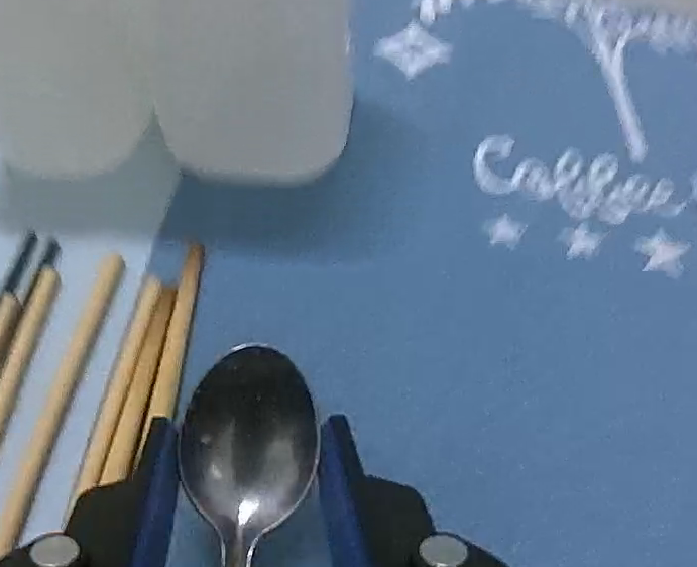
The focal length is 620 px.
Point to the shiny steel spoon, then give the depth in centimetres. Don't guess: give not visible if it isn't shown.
(246, 433), 12.4 centimetres
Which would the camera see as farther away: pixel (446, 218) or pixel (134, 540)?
pixel (446, 218)
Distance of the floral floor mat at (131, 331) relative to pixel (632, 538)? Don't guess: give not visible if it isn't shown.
not visible
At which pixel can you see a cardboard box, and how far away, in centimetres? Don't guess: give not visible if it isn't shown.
not visible
